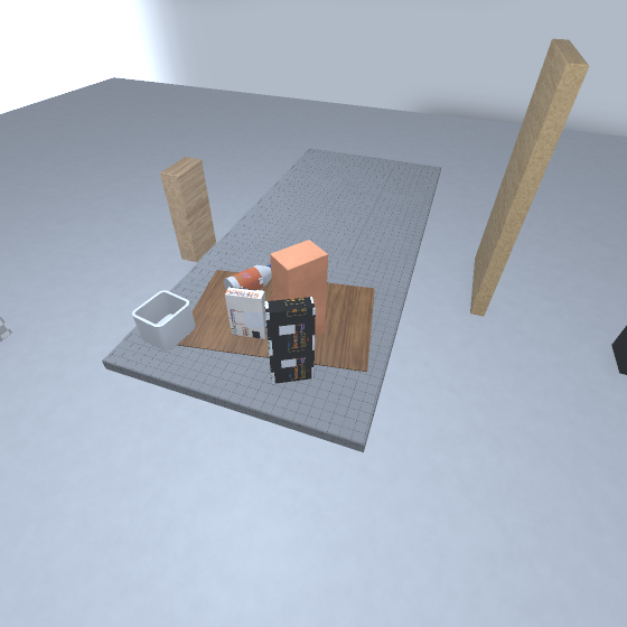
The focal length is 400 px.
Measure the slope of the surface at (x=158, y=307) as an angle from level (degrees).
90 deg.

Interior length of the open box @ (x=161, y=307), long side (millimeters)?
78 millimeters.

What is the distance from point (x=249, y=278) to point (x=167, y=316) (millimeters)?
192 millimeters.

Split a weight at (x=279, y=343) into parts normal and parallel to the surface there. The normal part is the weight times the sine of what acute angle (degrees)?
0 deg.

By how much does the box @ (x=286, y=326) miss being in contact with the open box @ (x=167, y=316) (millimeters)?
200 millimeters.

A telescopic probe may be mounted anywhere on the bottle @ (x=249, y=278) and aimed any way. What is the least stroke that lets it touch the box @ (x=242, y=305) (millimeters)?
72 millimeters.

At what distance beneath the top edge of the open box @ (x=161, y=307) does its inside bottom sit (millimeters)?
61 millimeters.

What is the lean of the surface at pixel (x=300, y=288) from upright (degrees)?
0 deg.

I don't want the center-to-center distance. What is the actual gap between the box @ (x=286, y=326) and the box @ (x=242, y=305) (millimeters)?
85 millimeters.

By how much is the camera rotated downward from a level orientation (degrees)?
43 deg.

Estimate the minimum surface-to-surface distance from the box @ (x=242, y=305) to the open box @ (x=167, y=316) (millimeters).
81 millimeters.

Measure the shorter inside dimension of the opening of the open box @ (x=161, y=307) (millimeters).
68 millimeters.

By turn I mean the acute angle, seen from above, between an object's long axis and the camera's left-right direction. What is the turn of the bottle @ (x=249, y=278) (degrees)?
39 deg.

